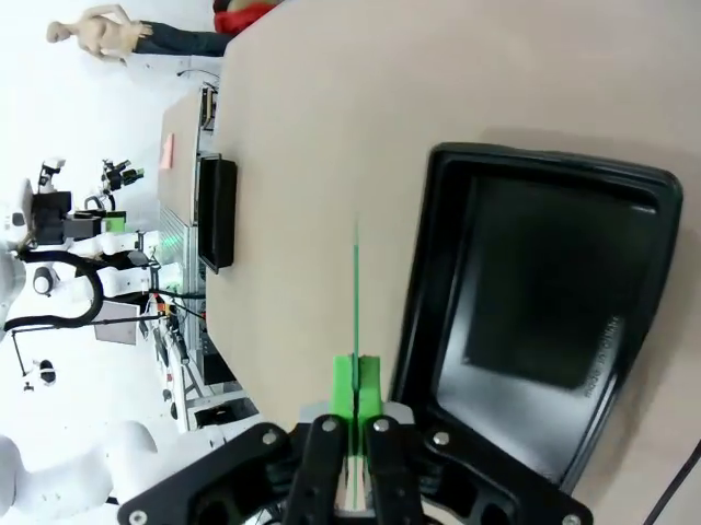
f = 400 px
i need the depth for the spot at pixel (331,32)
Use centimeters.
~34.7 centimeters.

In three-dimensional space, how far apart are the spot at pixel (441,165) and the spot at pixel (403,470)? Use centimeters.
~16.9 centimeters.

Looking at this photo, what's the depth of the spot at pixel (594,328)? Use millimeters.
~167 millimeters.

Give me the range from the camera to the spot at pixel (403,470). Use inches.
~3.3 inches.

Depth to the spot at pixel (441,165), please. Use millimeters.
~210 millimeters.

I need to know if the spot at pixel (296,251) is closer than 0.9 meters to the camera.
Yes.

